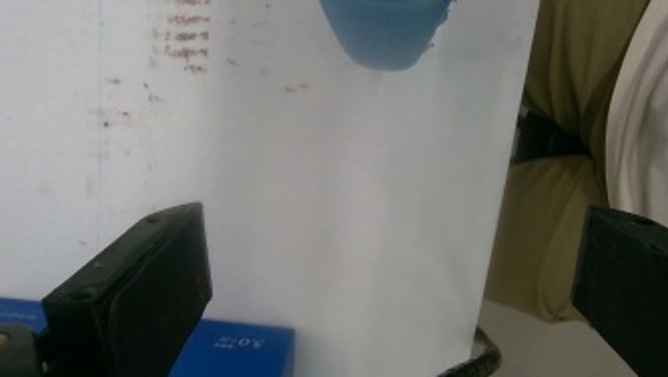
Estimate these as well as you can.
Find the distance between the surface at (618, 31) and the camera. roughly 38.7 centimeters
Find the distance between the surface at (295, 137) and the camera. roughly 31.8 centimeters
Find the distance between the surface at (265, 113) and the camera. roughly 31.6 centimeters
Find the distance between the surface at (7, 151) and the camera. roughly 33.0 centimeters
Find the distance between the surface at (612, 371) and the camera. roughly 104.9 centimeters
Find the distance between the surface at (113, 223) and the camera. roughly 33.5 centimeters
